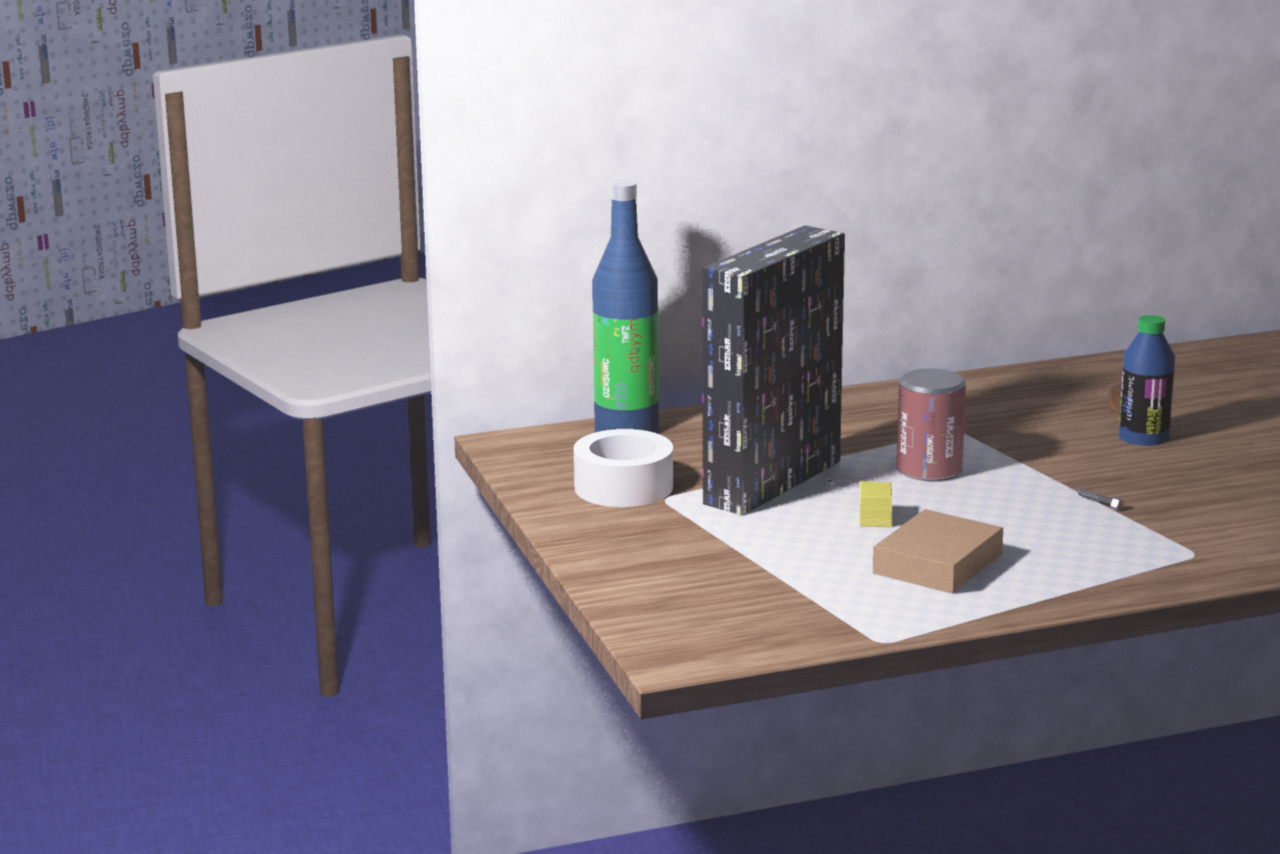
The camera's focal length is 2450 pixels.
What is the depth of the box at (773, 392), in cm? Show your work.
True span ≈ 28.4 cm
Edges: (773, 238), (773, 498)
Apparent span = 498 - 238 = 260 px
Distance from the camera = focal length × true span / apparent span = 2450 × 28.4 / 260 = 267.6 cm
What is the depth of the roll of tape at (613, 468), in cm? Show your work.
True span ≈ 10.7 cm
Edges: (574, 468), (672, 468)
Apparent span = 672 - 574 = 98 px
Distance from the camera = focal length × true span / apparent span = 2450 × 10.7 / 98 = 267.5 cm
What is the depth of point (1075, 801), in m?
3.260
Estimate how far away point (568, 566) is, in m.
2.525
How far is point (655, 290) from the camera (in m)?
2.804
